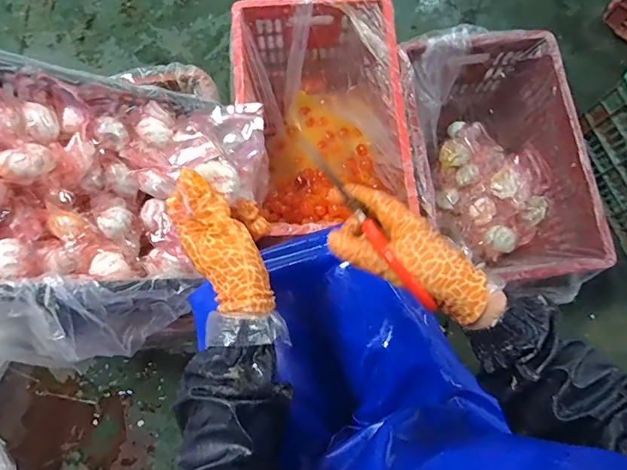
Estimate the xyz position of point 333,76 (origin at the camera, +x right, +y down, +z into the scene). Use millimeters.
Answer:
(43, -350, 965)

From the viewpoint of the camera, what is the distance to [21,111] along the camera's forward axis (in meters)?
0.57

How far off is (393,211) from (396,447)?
206mm

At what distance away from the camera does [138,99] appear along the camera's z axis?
0.65m

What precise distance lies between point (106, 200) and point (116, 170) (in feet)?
0.16

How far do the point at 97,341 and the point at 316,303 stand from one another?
11.05 inches

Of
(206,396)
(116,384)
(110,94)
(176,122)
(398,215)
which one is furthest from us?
(116,384)

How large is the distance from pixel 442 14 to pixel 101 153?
3.011 ft

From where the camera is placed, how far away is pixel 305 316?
0.53 m

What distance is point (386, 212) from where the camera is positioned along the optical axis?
16.47 inches

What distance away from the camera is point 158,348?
3.000ft

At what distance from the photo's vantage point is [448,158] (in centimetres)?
95.7

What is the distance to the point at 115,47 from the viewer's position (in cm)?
107.3

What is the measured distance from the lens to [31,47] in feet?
3.47

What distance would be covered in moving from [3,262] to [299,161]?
24.12 inches

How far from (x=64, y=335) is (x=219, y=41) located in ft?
2.74

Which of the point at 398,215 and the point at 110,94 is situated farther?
the point at 110,94

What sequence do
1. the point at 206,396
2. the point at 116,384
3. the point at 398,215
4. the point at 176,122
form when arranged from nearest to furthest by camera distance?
1. the point at 206,396
2. the point at 398,215
3. the point at 176,122
4. the point at 116,384

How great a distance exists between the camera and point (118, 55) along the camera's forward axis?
1069 millimetres

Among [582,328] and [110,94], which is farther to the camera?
[582,328]

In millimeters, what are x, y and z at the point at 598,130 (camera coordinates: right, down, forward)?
(588, -216, 908)

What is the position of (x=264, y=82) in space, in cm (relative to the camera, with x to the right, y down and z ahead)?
(-10.4, -32.4, 92.9)

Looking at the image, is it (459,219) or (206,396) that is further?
(459,219)
